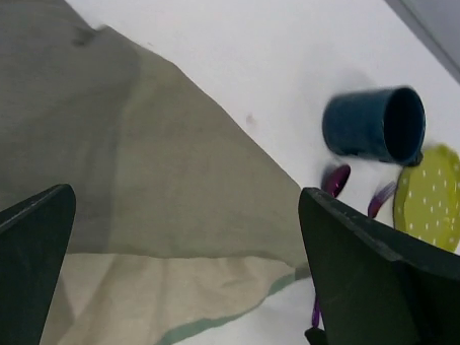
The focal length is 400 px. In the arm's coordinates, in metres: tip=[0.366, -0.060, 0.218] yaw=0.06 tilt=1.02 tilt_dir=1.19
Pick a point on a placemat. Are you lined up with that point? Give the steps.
Placemat: pixel (85, 133)
Going straight down, the gripper lands at: (73, 172)
Offset right in the picture ≈ 0.009 m
Offset up in the picture ≈ 0.027 m
Picture right, in the arm's axes = (cos(yaw), sin(yaw)) = (cos(0.06), sin(0.06)) = (0.998, 0.060)
Picture up, in the arm's axes = (-sin(yaw), cos(yaw)) = (-0.060, 0.998)
Move = offset right × picture right + offset up × picture up = 0.009 × (0.998, 0.060) + 0.027 × (-0.060, 0.998) = (0.007, 0.027) m
Goal = tip + move = (0.366, -0.060) + (0.007, 0.027) = (0.373, -0.033) m
Distance to move = √(0.007² + 0.027²) = 0.028 m
Lined up (within 0.02 m)? 0.028 ≥ 0.02, so no
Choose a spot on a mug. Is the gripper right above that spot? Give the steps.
Mug: pixel (375, 124)
Going straight down, the gripper lands at: (73, 172)
Offset right in the picture ≈ 0.316 m
Offset up in the picture ≈ 0.042 m
Picture right, in the arm's axes = (cos(yaw), sin(yaw)) = (cos(0.06), sin(0.06)) = (0.998, 0.060)
Picture up, in the arm's axes = (-sin(yaw), cos(yaw)) = (-0.060, 0.998)
Move = offset right × picture right + offset up × picture up = 0.316 × (0.998, 0.060) + 0.042 × (-0.060, 0.998) = (0.313, 0.061) m
Goal = tip + move = (0.366, -0.060) + (0.313, 0.061) = (0.679, 0.001) m
Distance to move = √(0.313² + 0.061²) = 0.319 m
Lined up (within 0.02 m)? 0.319 ≥ 0.02, so no
